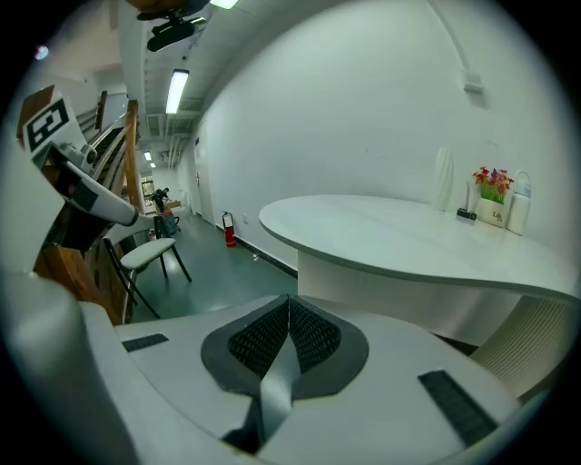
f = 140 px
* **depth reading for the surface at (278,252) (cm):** 121
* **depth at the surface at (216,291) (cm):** 101
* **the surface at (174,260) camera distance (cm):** 141
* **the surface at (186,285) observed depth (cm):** 103
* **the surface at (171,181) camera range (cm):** 400
